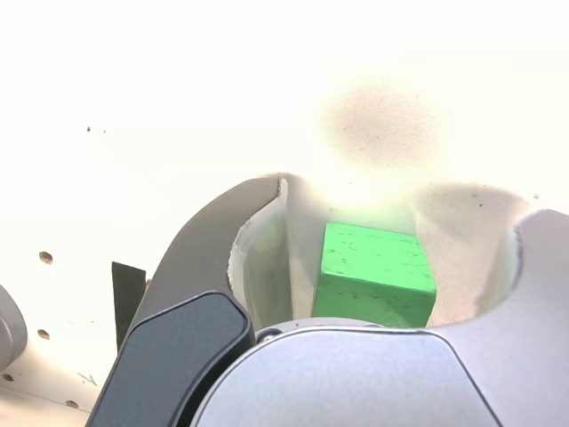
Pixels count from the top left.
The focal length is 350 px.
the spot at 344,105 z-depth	11.9 cm
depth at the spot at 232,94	12.6 cm
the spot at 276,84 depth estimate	12.1 cm
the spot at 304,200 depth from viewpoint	13.9 cm
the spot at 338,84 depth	11.7 cm
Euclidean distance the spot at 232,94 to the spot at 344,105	4.1 cm
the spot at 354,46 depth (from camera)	11.1 cm
